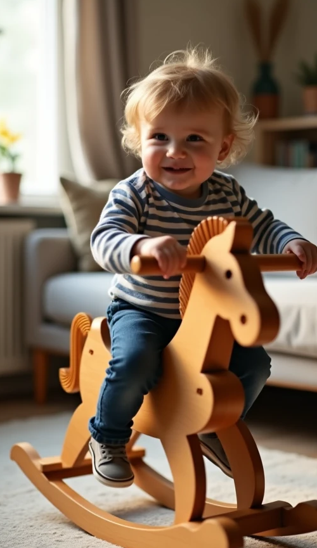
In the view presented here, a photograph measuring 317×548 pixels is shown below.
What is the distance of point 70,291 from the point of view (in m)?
2.77

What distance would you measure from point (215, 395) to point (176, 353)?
131mm

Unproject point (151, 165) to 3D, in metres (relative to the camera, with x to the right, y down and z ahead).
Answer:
(-0.01, -0.21, 1.50)

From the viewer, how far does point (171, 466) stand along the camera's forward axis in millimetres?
1386

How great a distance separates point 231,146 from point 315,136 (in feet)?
7.27

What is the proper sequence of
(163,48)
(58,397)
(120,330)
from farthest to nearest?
(163,48) → (58,397) → (120,330)

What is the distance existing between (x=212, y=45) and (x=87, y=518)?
2790 mm

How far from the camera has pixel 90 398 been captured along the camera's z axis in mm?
1608

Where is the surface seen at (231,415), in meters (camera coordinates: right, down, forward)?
(0.12, 0.24, 1.33)

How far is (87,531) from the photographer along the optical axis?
1.56 meters

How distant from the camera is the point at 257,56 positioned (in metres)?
3.96

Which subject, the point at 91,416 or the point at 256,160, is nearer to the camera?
the point at 91,416

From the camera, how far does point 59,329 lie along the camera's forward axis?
2.83m

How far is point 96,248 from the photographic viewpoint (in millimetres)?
1402

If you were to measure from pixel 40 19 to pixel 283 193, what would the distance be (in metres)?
1.36

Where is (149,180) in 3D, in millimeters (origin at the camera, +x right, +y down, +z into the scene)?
(-18, -184, 1559)

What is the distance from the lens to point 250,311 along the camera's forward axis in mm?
1198

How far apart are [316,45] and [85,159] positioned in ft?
4.27

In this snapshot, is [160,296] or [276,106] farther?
[276,106]

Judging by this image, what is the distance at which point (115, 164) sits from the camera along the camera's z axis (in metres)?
3.35

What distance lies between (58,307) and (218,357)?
1.55 meters

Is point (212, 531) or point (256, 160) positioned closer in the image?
point (212, 531)

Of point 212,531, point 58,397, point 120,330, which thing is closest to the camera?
point 212,531
